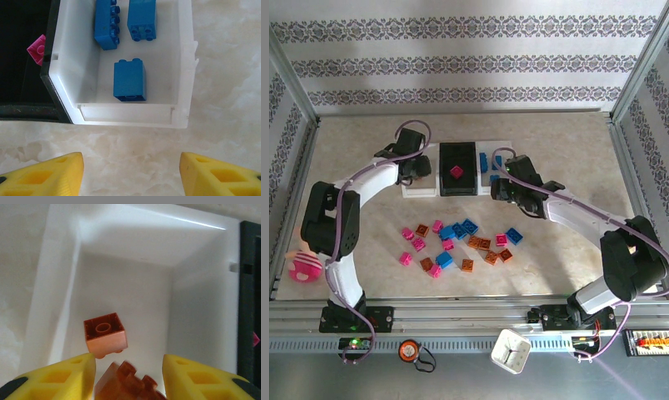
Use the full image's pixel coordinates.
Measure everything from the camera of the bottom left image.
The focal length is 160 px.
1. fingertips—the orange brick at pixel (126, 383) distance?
My estimate: 0.7in.
